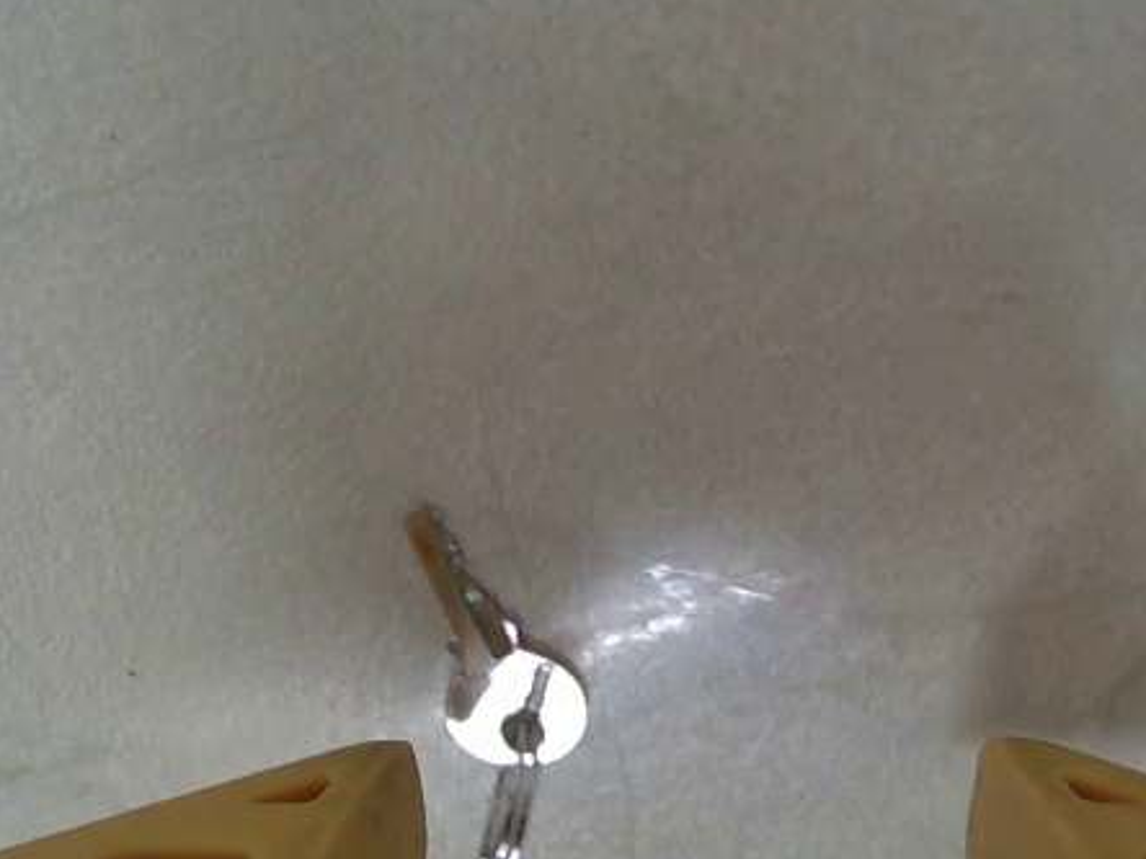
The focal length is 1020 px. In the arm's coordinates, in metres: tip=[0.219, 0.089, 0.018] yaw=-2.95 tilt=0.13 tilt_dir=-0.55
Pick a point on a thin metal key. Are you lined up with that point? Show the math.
Thin metal key: at (517, 710)
Where the gripper would land: (708, 721)
Error right in the picture ≈ -0.019 m
Error up in the picture ≈ 0.001 m
Picture right, in the arm's axes = (cos(yaw), sin(yaw)) = (cos(-2.95), sin(-2.95)) = (-0.982, -0.190)
Picture up, in the arm's axes = (-sin(yaw), cos(yaw)) = (0.190, -0.982)
Move = error right · picture right + error up · picture up = -0.019 · (-0.982, -0.190) + 0.001 · (0.190, -0.982) = (0.019, 0.003) m
Goal = tip + move = (0.219, 0.089) + (0.019, 0.003) = (0.238, 0.092) m
Length of the move = √(0.019² + 0.003²) = 0.019 m
Lined up (within 0.02 m)? 0.019 < 0.02, so yes
